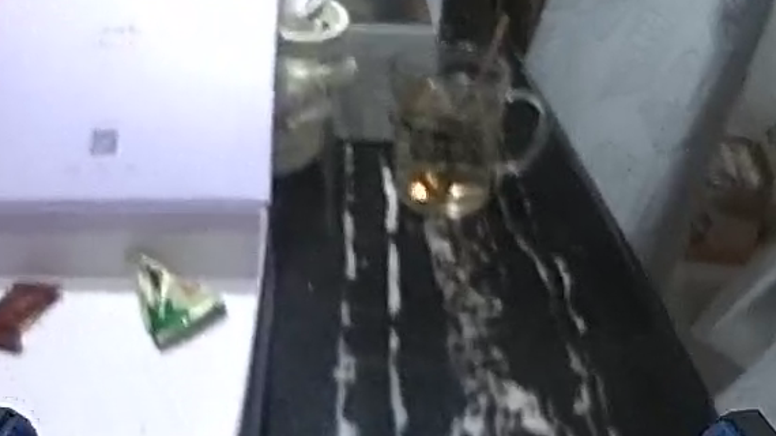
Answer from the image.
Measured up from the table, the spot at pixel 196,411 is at 0.0 centimetres.
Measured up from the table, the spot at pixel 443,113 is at 8.3 centimetres.
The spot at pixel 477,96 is 9.3 centimetres above the table.
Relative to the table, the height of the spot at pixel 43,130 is 9.2 centimetres.
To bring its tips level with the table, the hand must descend 22.7 centimetres.
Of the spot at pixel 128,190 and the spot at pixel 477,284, the spot at pixel 128,190 is higher.
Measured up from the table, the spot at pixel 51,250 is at 2.7 centimetres.
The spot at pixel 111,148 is 8.4 centimetres above the table.
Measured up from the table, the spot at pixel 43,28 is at 14.2 centimetres.
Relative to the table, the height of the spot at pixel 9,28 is 14.4 centimetres.
